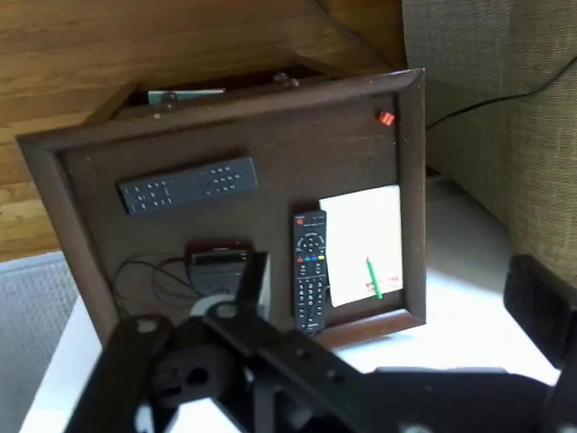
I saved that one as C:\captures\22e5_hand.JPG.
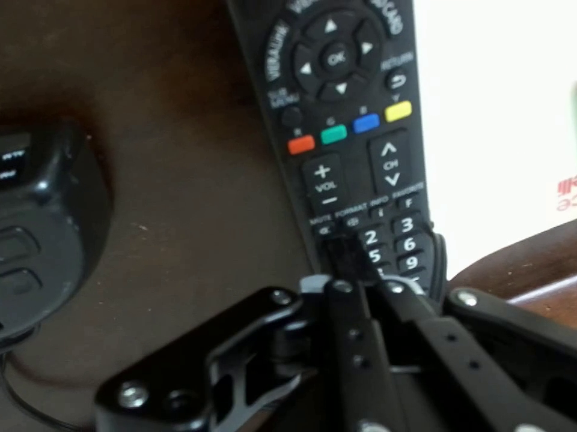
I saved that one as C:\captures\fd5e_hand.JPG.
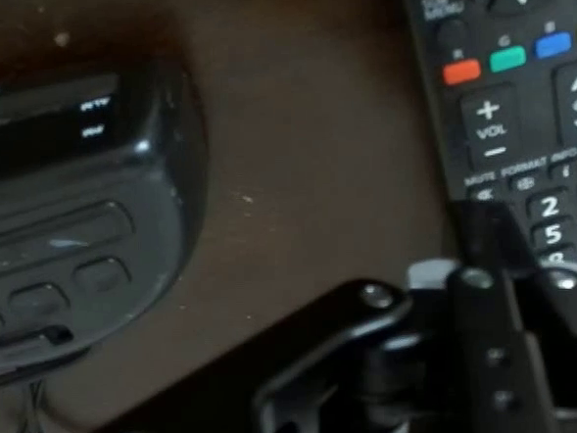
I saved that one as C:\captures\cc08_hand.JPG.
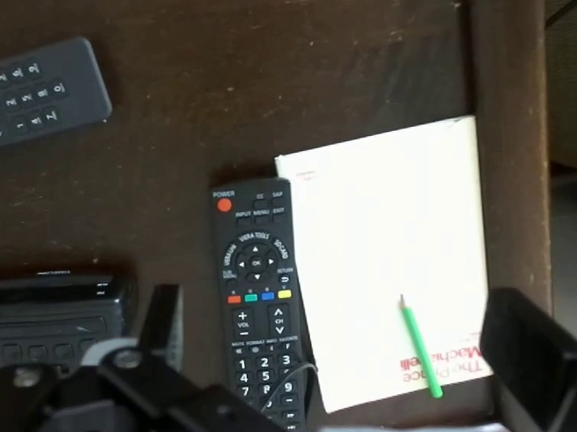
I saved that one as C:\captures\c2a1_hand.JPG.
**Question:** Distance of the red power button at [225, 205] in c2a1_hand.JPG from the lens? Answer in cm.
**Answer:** Maybe 33.5 centimetres.

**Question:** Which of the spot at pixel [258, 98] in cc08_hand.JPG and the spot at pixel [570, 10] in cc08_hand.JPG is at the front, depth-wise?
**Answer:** That would be the spot at pixel [570, 10] in cc08_hand.JPG.

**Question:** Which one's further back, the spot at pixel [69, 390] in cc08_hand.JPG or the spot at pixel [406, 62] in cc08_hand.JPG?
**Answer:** The spot at pixel [69, 390] in cc08_hand.JPG lies farther out.

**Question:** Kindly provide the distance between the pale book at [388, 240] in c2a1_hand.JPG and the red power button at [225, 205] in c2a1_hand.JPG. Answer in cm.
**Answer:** I'd say 11.1 centimetres.

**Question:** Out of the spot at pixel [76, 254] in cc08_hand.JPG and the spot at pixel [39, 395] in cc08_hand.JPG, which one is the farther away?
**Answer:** The spot at pixel [39, 395] in cc08_hand.JPG, I'd say.

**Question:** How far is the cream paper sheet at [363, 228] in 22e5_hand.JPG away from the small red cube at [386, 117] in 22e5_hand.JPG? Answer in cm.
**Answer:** I'd say 16.9 centimetres.

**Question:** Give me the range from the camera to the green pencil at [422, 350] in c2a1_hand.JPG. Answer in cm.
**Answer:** That's 39.0 centimetres.

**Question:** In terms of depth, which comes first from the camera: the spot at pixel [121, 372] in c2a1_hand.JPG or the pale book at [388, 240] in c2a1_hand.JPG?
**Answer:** The spot at pixel [121, 372] in c2a1_hand.JPG is closer.

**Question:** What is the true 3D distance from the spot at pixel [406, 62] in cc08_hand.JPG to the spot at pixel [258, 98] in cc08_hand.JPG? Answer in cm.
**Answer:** I get 4.0 centimetres.

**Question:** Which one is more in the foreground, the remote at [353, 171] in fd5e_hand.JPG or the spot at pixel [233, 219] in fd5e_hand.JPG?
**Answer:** The remote at [353, 171] in fd5e_hand.JPG, by the look of it.

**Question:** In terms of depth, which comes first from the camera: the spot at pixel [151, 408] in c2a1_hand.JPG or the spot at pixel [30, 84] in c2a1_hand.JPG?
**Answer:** I'd say the spot at pixel [151, 408] in c2a1_hand.JPG.

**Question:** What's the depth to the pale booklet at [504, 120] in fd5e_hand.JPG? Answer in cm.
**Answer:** Depth: 17.3 centimetres.

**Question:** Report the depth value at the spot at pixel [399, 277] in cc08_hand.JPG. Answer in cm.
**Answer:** I'd estimate 23.4 centimetres.

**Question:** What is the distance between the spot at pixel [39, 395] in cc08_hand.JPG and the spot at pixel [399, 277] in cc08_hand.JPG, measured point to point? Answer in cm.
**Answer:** I get 12.7 centimetres.

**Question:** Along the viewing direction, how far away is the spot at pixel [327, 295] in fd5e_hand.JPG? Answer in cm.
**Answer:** 12.3 centimetres.

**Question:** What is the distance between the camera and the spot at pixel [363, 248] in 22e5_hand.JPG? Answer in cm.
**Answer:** 68.3 centimetres.

